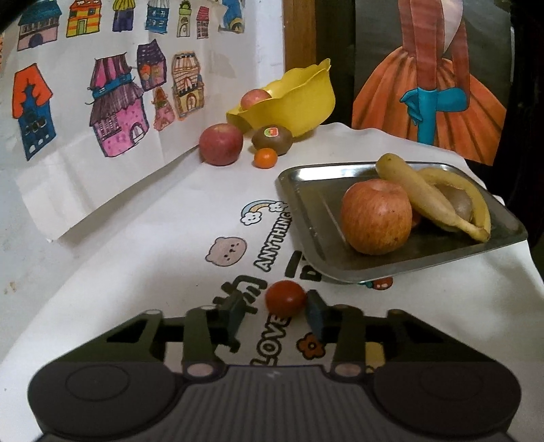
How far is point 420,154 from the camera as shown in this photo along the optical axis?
43.3 centimetres

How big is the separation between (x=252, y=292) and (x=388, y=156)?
19.2cm

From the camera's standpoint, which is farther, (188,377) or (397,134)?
(397,134)

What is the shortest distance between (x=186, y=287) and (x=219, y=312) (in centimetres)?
9.3

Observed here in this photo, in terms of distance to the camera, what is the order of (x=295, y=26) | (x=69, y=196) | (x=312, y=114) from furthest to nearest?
1. (x=295, y=26)
2. (x=312, y=114)
3. (x=69, y=196)

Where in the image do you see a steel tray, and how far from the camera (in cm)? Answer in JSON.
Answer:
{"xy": [306, 190], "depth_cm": 30.2}

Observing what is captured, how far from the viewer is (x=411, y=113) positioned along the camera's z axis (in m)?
0.683

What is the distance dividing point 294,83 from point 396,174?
1.296 ft

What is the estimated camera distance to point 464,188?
24.2cm

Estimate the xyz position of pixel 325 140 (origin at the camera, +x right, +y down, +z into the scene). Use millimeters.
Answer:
(104, -190, 472)

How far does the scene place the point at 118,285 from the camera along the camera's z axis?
18.2cm

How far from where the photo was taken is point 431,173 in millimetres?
286

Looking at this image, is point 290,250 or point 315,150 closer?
point 290,250

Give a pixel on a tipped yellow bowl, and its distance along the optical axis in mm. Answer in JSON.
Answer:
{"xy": [299, 102], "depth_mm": 367}

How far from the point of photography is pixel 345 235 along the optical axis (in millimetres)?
204

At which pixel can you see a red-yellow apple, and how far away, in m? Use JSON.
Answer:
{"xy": [376, 218], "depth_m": 0.179}

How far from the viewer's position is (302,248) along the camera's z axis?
0.719ft

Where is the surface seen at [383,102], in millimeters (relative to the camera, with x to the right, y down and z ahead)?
(363, -439, 692)

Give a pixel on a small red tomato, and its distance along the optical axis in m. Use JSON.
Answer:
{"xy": [285, 298], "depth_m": 0.151}

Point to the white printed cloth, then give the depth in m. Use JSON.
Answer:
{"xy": [143, 258], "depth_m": 0.208}

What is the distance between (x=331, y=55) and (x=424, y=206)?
70.8 cm

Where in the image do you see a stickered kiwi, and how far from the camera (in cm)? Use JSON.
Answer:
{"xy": [272, 138], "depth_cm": 36.9}

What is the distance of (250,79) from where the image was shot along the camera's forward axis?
50.9cm
